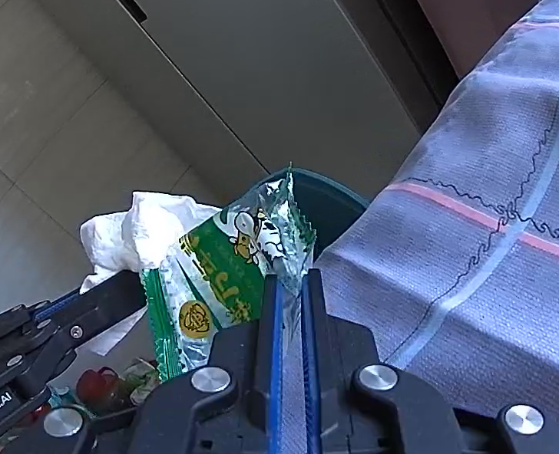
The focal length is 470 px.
- How far does the green snack wrapper at x=219, y=278 lie from the point of view of this shot?
- 15 cm
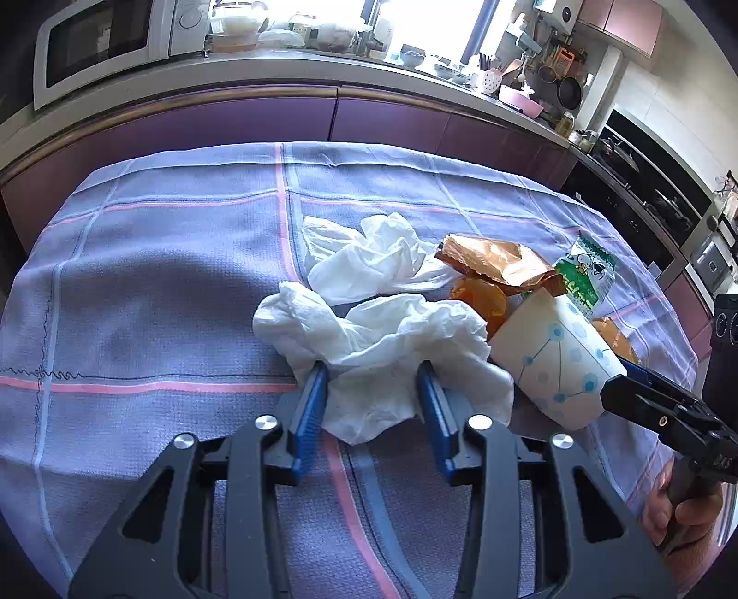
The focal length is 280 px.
- How far does the tablecloth at x=161, y=286 lie from the point of view of this shot?
- 12 cm
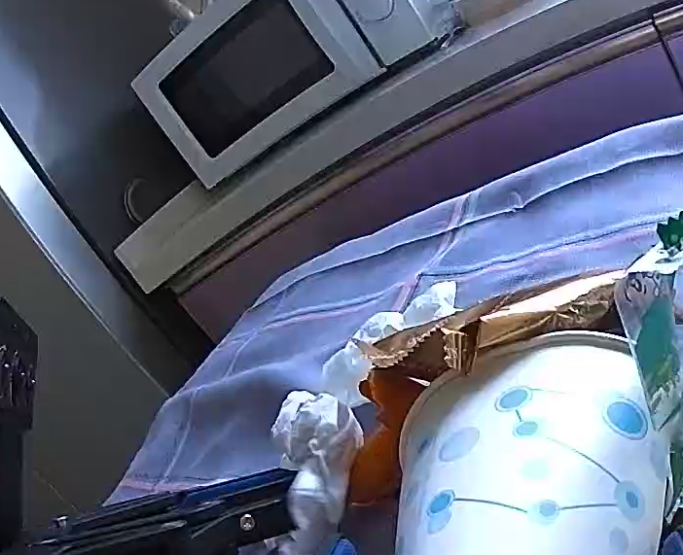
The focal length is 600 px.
- How far does the tipped paper cup at x=528, y=500 lie from the point of view of this shot?
- 10 cm
